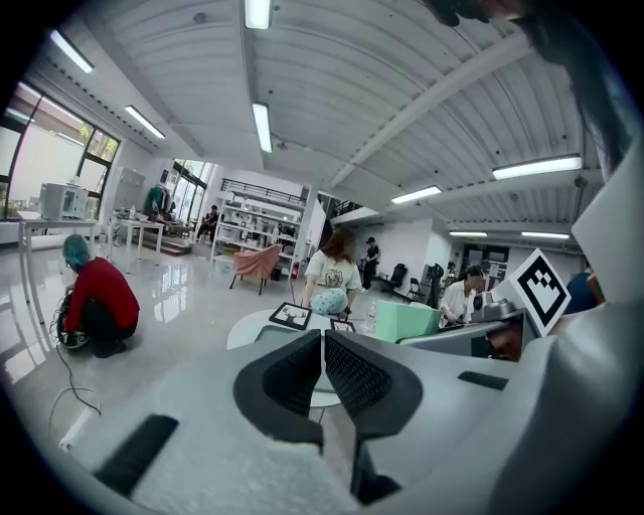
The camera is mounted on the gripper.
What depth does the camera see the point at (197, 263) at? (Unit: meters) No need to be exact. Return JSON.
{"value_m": 2.8}
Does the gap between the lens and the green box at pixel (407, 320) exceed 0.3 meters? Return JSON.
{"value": false}
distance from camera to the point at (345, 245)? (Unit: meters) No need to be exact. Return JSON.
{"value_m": 1.3}
